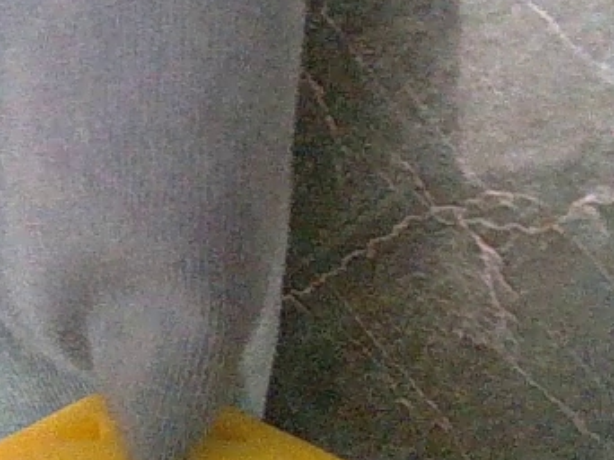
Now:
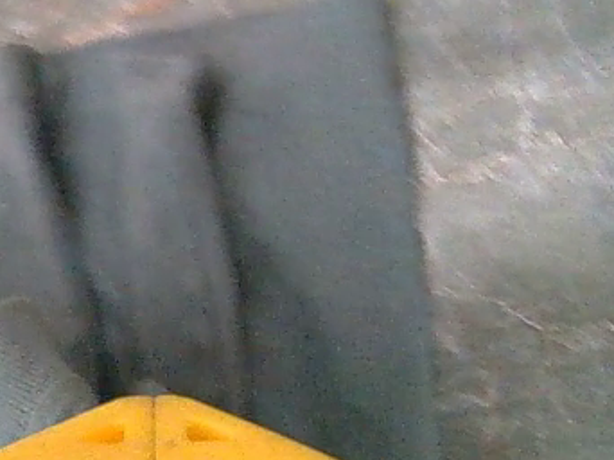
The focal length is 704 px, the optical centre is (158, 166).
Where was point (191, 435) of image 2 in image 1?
on the gripper
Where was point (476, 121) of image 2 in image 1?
out of view
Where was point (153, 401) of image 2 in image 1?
on the gripper
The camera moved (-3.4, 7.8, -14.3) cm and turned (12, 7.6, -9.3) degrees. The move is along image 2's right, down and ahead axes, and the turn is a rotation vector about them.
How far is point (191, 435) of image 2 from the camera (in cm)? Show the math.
In image 1: it moves with the camera, so can't triangulate
Depth ≈ 8.1 cm
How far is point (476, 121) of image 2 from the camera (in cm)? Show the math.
In image 1: out of view, so can't triangulate
Depth ≈ 19.6 cm
